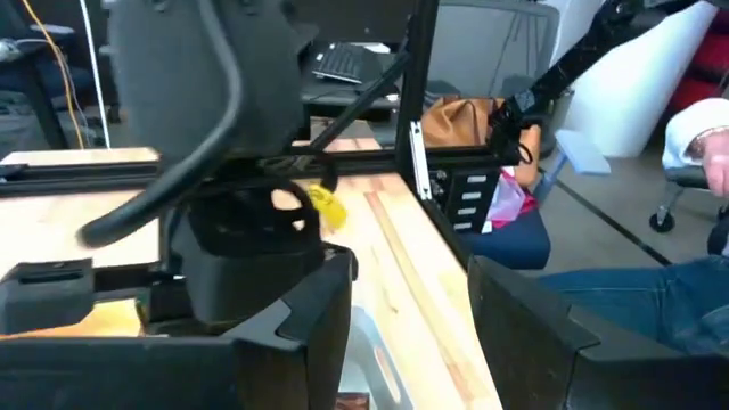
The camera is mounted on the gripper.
<question>need distance pixel (268, 89) to pixel (652, 236)
Use centimetres.</question>
<answer>Between pixel (268, 89) and pixel (652, 236), the distance is 260.0 centimetres.</answer>
<question>Which is closer: pixel (74, 60), pixel (268, 89)?</question>
<answer>Of the two, pixel (74, 60) and pixel (268, 89), the one nearest the camera is pixel (268, 89).</answer>
<question>Estimate the distance between the camera and pixel (445, 229). Use centimetres.</question>
<answer>The estimated depth of pixel (445, 229) from the camera is 62.0 centimetres.</answer>
